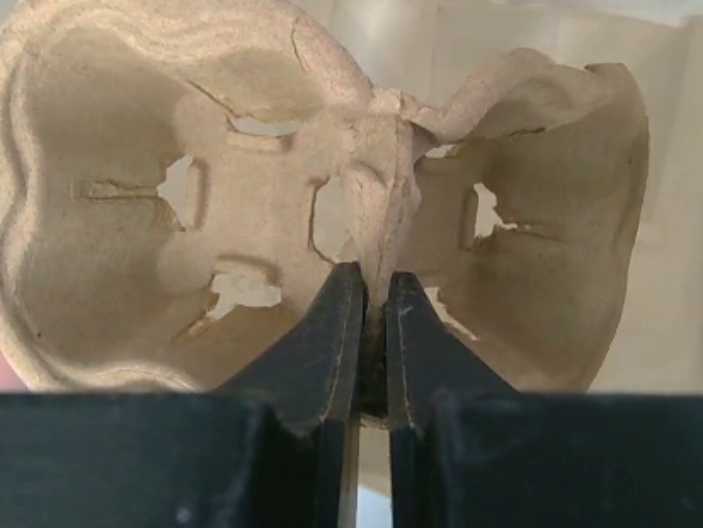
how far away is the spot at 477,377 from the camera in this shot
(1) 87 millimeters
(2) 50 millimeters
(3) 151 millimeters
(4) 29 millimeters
(1)
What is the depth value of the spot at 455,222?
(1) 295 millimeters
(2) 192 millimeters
(2)
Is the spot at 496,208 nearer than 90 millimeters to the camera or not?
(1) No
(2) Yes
(1)
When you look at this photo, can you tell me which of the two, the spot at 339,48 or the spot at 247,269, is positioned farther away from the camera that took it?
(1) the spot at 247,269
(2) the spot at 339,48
(1)
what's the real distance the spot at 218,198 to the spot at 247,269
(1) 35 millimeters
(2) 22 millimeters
(2)
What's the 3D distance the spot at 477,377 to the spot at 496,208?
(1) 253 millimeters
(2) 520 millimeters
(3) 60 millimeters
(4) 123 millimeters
(4)
